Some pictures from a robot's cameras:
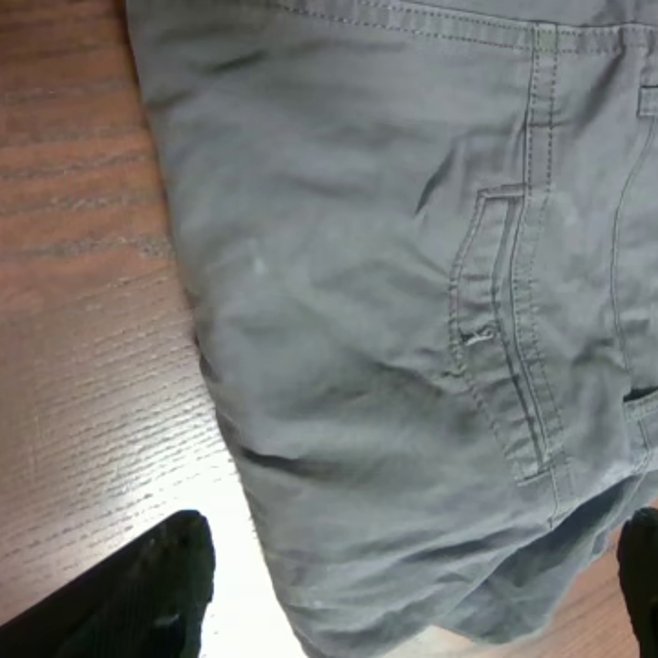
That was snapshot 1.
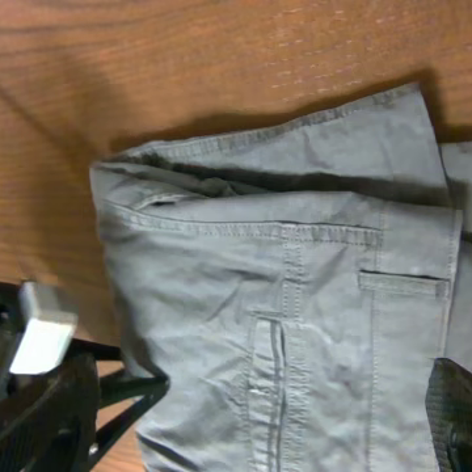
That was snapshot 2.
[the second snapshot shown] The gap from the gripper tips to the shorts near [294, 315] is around 18 cm.
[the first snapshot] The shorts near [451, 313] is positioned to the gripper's right.
